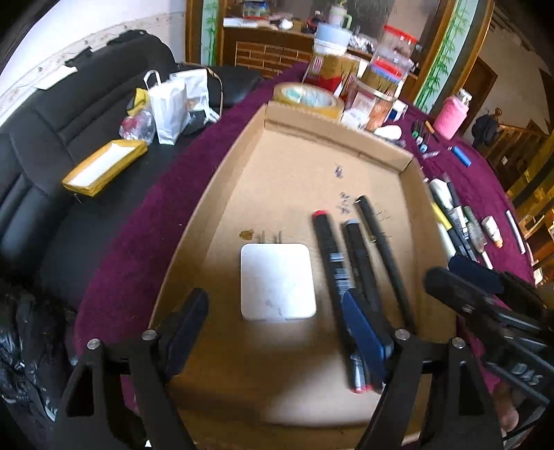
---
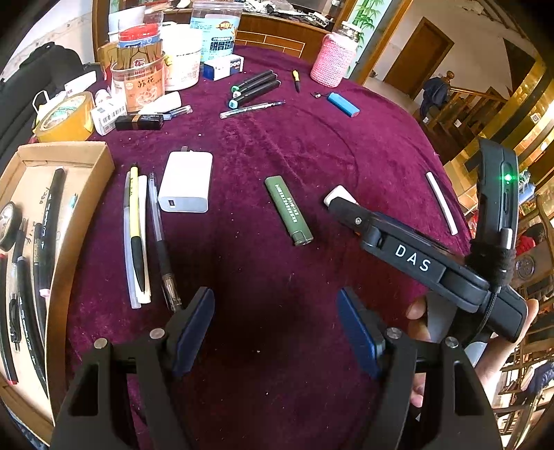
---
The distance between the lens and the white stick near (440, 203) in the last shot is 12.9 inches.
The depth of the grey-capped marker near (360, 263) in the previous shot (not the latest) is 6.2 inches.
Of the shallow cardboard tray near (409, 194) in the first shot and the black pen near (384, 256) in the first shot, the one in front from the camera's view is the black pen.
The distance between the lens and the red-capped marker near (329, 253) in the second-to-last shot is 6.2 inches.
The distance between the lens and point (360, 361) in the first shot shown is 4.8 inches.
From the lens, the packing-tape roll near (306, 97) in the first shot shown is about 11.6 inches away.
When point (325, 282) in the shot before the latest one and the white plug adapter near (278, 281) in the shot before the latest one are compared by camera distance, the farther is point (325, 282) in the shot before the latest one.
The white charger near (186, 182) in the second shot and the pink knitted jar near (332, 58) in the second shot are 17.5 inches apart.
